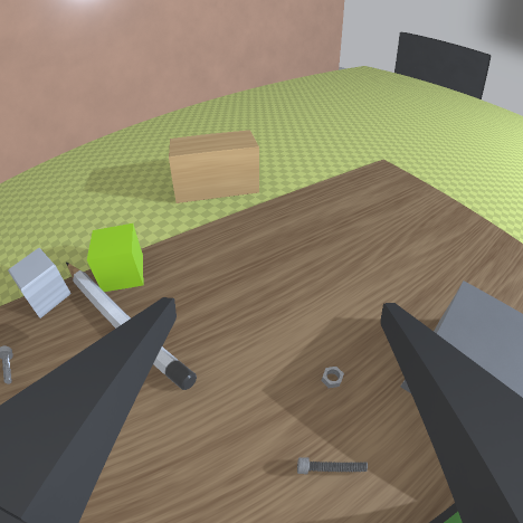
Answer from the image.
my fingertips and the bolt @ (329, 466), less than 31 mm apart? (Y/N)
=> N
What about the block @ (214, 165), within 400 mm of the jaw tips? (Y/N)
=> Y
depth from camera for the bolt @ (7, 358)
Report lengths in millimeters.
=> 132
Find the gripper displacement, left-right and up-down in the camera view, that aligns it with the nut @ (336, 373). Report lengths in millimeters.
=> right 29 and down 48
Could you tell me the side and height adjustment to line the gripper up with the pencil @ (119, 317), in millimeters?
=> left 90 and down 28
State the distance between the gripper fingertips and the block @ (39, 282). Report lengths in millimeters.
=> 149
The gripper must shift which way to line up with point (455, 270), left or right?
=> right
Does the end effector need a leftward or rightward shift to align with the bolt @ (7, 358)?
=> left
